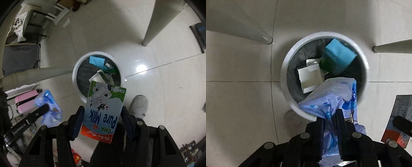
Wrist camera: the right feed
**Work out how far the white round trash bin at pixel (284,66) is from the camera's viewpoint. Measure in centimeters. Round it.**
36

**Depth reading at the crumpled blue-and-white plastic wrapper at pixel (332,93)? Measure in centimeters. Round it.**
12

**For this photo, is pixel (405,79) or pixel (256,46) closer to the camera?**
pixel (256,46)

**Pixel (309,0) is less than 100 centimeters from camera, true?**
Yes.

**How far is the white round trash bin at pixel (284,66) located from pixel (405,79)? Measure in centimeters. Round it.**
75

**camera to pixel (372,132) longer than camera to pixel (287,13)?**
Yes.

